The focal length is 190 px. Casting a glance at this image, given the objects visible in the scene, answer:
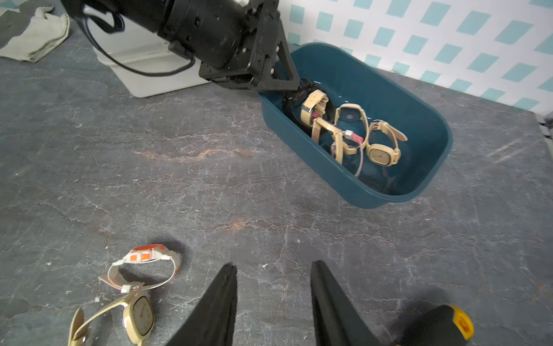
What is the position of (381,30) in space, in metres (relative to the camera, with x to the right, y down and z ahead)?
(0.215, -0.250, 0.379)

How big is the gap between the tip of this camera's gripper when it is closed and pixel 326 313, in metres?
0.031

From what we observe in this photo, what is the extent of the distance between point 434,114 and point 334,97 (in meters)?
0.146

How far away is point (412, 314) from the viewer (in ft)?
0.675

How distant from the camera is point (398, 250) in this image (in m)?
0.235

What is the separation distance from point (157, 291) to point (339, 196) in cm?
23.7

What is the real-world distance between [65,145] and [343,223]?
1.328ft

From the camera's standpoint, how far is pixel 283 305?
8.06 inches

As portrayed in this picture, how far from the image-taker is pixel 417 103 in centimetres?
26.4

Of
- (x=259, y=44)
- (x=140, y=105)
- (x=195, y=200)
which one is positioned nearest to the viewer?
(x=259, y=44)

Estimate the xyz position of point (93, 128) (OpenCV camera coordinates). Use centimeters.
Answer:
(-27.4, -5.6, 29.6)

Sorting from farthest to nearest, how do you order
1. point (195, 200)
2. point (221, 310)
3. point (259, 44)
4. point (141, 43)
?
point (141, 43)
point (195, 200)
point (259, 44)
point (221, 310)

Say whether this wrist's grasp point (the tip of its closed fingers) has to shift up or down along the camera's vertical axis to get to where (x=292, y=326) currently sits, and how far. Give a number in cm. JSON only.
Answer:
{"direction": "down", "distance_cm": 10.0}

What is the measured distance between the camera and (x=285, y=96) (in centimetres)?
29.0

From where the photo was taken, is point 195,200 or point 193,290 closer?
point 193,290

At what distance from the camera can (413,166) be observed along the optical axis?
10.69 inches

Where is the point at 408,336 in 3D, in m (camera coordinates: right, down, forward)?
(0.132, 0.151, 0.186)

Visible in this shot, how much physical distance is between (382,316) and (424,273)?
0.072 metres

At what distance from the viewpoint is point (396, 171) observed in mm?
281

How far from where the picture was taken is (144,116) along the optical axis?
1.022 ft

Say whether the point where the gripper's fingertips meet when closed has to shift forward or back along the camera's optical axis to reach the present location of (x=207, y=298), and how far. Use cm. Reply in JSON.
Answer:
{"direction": "back", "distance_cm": 2.2}

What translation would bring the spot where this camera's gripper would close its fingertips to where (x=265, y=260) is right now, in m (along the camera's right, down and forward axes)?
(-0.008, 0.049, 0.129)

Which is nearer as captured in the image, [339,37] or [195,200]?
[195,200]

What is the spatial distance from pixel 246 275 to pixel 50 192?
0.893 ft

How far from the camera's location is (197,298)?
0.204 m

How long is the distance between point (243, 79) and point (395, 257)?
26.1 centimetres
